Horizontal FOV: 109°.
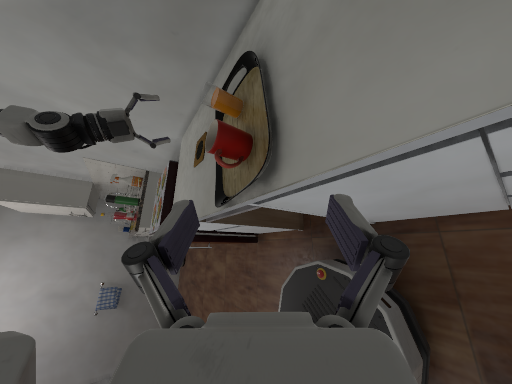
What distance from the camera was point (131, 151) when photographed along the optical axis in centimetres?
151.5

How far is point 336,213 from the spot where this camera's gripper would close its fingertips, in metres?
0.051

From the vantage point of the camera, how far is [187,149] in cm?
110.2

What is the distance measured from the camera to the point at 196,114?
1.062 meters

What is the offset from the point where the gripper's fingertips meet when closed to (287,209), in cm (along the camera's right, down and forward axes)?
(9.2, 4.0, 41.9)

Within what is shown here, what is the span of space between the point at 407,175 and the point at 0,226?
13.611 ft

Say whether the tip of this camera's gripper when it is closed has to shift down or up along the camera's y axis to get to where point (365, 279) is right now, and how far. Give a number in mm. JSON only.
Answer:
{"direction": "down", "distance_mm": 21}

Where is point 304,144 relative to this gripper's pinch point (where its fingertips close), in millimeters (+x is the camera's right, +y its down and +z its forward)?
(80, -95, 179)

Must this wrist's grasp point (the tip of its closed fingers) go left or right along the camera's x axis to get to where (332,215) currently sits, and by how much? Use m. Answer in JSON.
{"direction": "right", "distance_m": 0.048}

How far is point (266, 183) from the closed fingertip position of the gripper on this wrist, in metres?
0.252

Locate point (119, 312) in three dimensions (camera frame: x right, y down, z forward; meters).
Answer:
(-2.118, 1.870, 2.828)

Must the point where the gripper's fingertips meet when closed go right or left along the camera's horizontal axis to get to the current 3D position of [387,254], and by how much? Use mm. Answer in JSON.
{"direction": "right", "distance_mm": 55}

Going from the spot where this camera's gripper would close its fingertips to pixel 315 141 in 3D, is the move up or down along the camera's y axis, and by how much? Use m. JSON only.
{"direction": "up", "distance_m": 0.095}

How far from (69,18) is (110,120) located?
581 mm

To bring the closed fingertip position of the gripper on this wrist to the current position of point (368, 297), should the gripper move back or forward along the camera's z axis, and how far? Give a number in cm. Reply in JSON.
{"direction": "back", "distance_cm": 6.4}

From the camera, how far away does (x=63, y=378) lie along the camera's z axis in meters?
2.372

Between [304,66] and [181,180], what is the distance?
3.062ft

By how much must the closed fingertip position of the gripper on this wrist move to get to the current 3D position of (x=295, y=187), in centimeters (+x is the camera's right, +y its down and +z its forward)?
(6.9, -2.2, 20.2)

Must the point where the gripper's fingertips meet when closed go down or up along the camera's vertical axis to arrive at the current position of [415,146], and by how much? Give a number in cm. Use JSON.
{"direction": "up", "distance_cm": 6.3}

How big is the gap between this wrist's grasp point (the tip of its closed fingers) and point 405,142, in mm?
179
